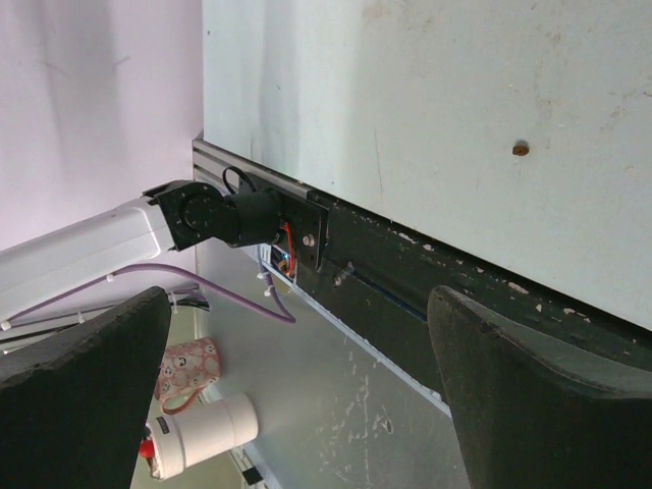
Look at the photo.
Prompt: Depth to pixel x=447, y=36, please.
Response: 30.9 cm

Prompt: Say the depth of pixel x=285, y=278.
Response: 54.4 cm

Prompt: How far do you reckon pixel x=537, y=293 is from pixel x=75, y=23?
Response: 67.8 cm

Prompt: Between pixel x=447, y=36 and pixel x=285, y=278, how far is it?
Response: 33.0 cm

